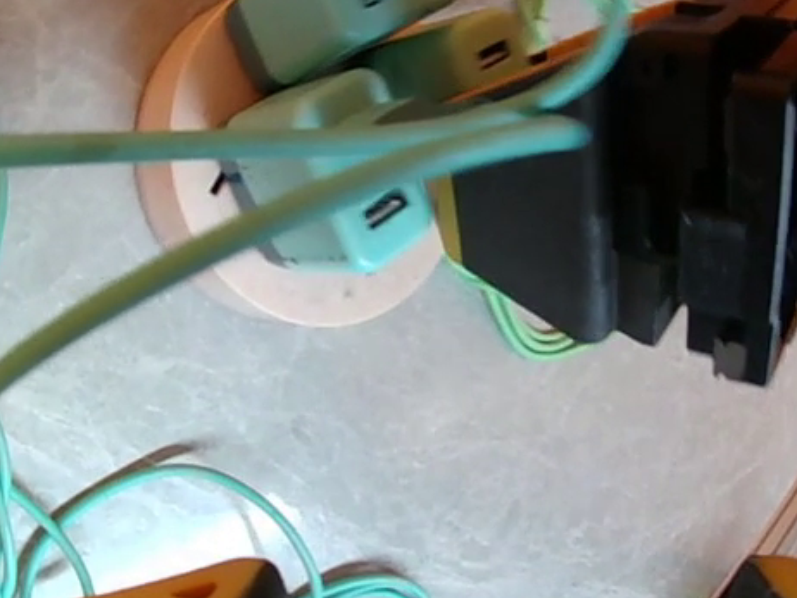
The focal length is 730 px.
Q1. Gripper needs to go left or right to reach the socket at (292,297)? Return JSON.
A1. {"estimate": "left"}

Q2. The socket at (292,297): still ahead of the fingertips after they advance 50 millimeters in the direction they face? Return JSON.
A2. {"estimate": true}

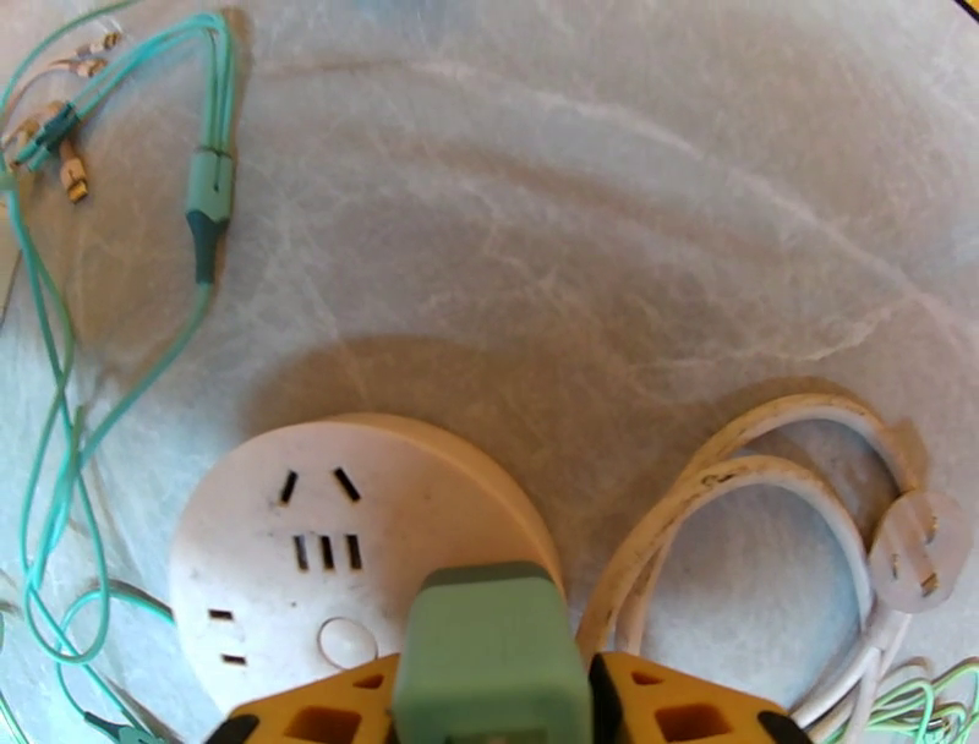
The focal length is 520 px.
Q3. Gripper needs to go left or right to reach the round white socket at (355,514)? Return JSON.
A3. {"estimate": "left"}

Q4. The round white socket at (355,514): still ahead of the fingertips after they advance 50 millimeters in the direction they face? Return JSON.
A4. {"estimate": false}

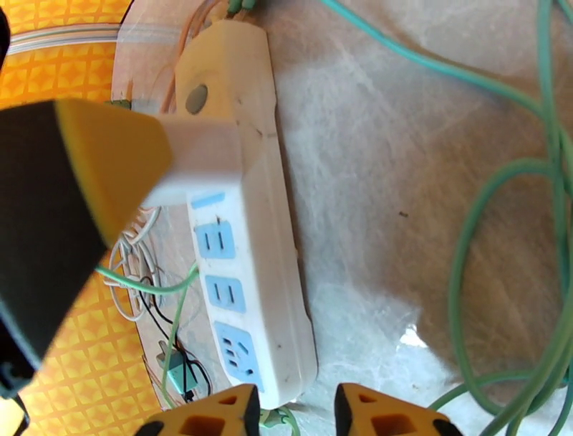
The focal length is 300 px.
Q5. Gripper needs to go left or right to reach the power strip at (265,287)? Return JSON.
A5. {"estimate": "left"}

Q6. The power strip at (265,287): still ahead of the fingertips after they advance 98 millimeters in the direction they face? Return JSON.
A6. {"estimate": false}

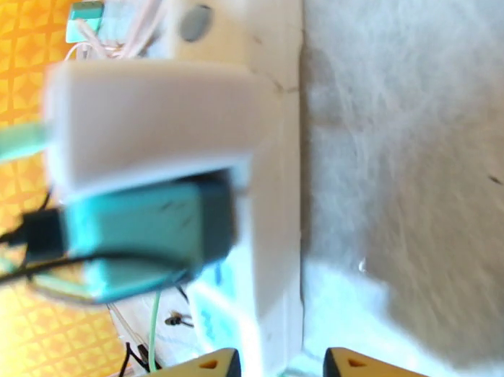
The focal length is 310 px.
Q7. Gripper needs to go left or right to reach the teal plug at (152,229)? Return JSON.
A7. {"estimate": "left"}

Q8. The socket at (279,200): still ahead of the fingertips after they advance 40 millimeters in the direction they face? Return JSON.
A8. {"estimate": false}

